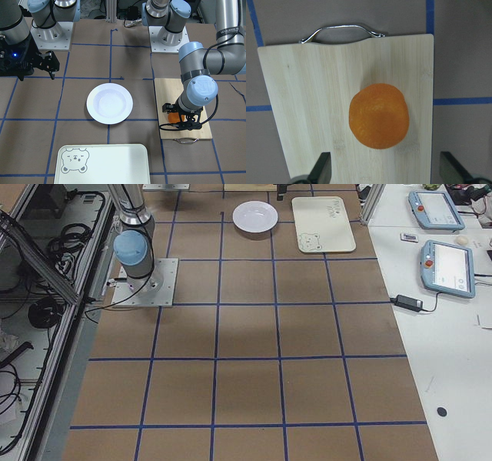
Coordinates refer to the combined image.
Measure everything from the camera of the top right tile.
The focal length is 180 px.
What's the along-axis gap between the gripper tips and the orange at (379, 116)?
2.6 centimeters
